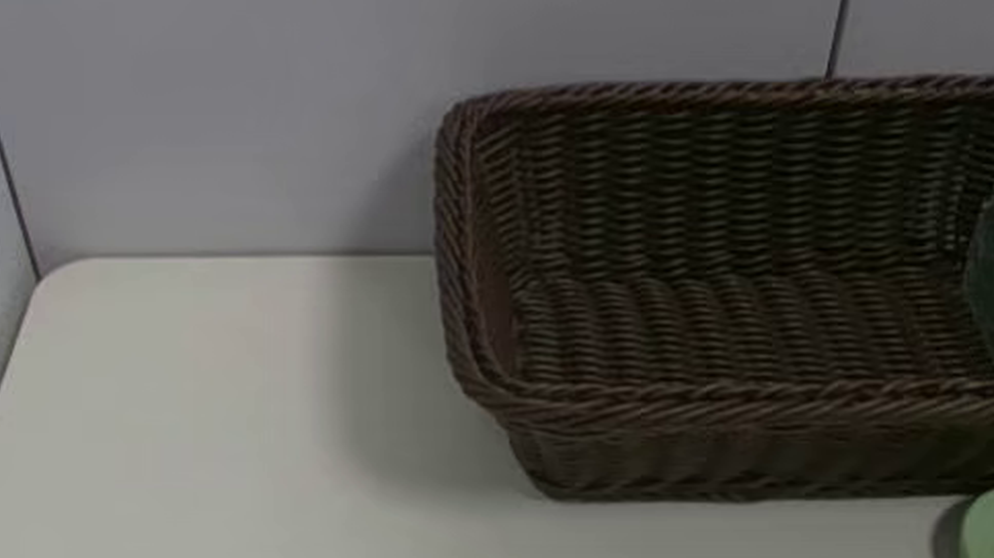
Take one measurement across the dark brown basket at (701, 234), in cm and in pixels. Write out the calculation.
Actual span ≈ 19.1 cm
Edge pixels: (830, 80), (838, 494)
Apparent span = √((838 − 830)² + (494 − 80)²) = 414 px
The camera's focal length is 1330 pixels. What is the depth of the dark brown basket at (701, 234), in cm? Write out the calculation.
Depth = focal length × actual span ÷ apparent span = 1330 × 19.1 ÷ 414 = 61.4 cm
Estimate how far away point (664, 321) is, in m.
0.64
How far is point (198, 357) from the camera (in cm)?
65.6
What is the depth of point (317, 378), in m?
0.64
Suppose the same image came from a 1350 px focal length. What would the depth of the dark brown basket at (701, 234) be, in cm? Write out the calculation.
Depth = focal length × actual span ÷ apparent span = 1350 × 19.1 ÷ 414 = 62.3 cm
